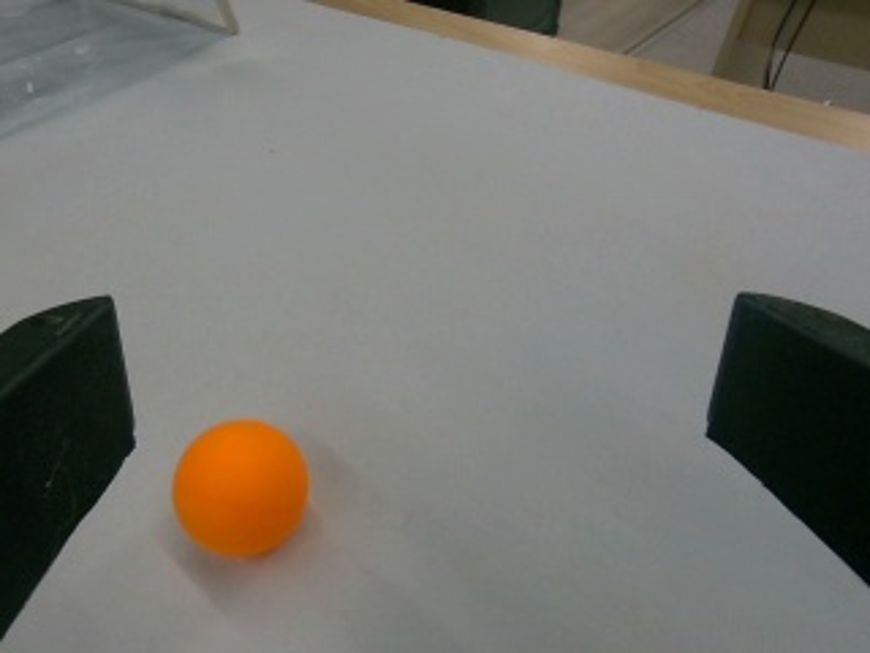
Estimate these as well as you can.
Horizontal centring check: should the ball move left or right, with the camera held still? right
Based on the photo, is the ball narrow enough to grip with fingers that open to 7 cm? yes
